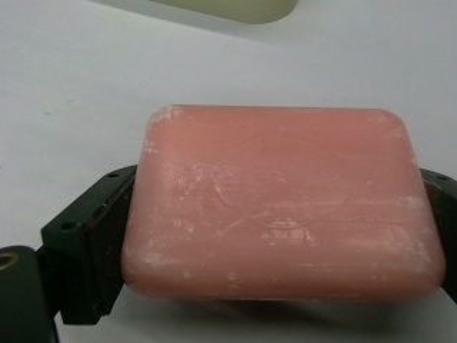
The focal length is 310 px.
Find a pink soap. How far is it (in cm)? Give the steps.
Position in the image: (282, 213)
Edges: (132, 201), (428, 205)
Size in the image = √((428 − 132)² + (205 − 201)²) = 296 px
Physical size ≈ 6.7 cm
Depth = focal length × physical size / size in the image = 310 × 6.7 / 296 = 7.0 cm
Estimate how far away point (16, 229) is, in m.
0.104
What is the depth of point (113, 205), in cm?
7.1
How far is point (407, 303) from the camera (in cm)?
9.3
